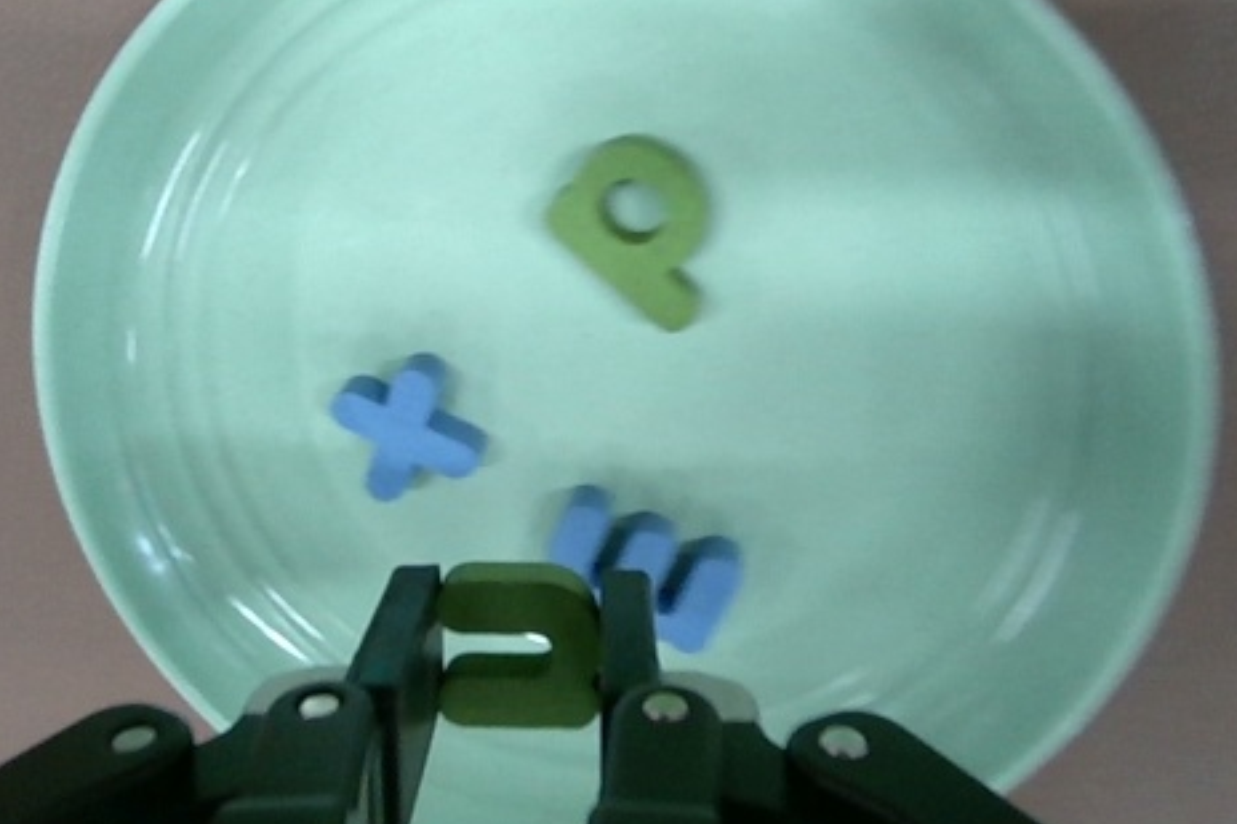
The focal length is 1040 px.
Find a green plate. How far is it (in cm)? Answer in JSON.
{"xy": [931, 396], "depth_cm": 18.8}
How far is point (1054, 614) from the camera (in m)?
0.182
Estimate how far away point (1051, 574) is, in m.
0.183
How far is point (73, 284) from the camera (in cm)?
18.2
